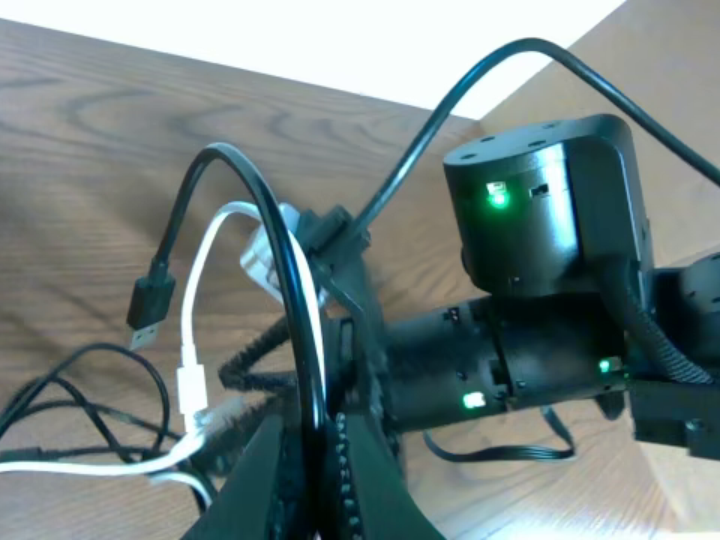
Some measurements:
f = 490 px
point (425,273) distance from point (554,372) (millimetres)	474
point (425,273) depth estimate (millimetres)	686
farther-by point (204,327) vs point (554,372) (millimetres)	217
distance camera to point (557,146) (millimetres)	182
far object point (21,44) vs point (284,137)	point (284,137)
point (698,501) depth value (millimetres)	839
